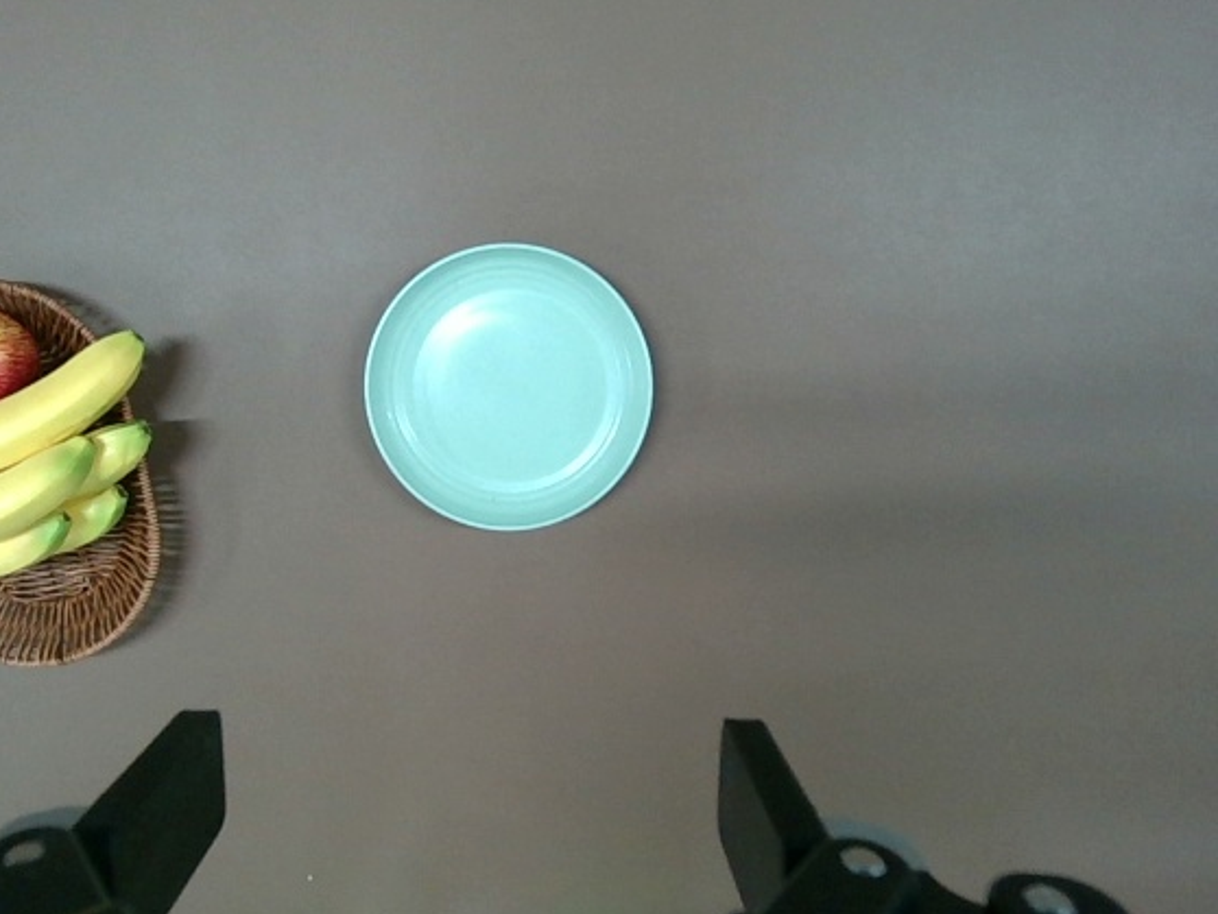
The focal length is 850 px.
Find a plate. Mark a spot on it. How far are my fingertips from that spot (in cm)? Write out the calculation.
Where the fingertips would meet: at (473, 767), depth ≈ 16.4 cm
Plate: at (511, 385), depth ≈ 60.3 cm
Ahead = object depth - fingertip depth = 60.3 - 16.4 = 43.9 cm
Right of the fingertips ≈ 0.0 cm
Down from the fingertips ≈ -10.7 cm
Total distance = sqrt(ahead^2 + right^2 + down^2) = sqrt(43.9^2 + 0.0^2 + (-10.7)^2) = 45.2 cm
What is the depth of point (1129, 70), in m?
0.570
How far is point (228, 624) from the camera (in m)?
0.640
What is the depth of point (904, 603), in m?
0.629
